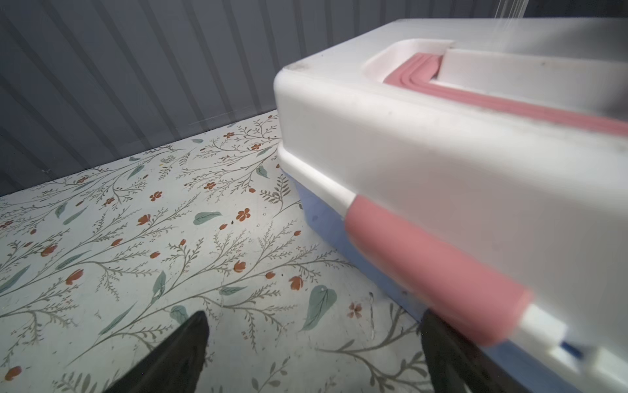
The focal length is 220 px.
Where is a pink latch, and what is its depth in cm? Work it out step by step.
Pixel: (435, 269)
Opposite edges: (417, 295), (446, 243)
Apparent size = sqrt((446 - 417)^2 + (295 - 243)^2) = 60 px
Actual size ≈ 2.2 cm
Distance from the camera = focal length * actual size / apparent size = 220 * 2.2 / 60 = 8.1 cm
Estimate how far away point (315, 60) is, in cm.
13.5
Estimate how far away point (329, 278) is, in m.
0.177
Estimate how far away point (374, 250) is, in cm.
9.9
